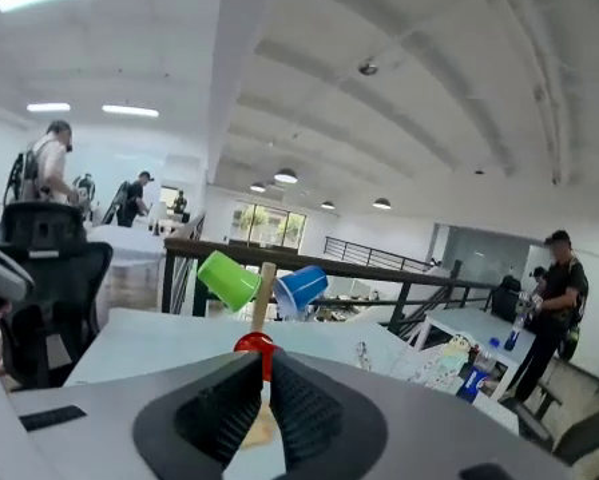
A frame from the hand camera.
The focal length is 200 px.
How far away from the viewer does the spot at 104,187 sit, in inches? 147.1 in
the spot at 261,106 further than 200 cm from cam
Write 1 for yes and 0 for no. 1
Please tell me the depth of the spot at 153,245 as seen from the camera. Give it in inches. 57.6 in
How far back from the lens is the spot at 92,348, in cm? 32.4 cm
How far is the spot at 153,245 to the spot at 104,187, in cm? 456.9 cm
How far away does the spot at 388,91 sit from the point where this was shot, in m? 3.020 m
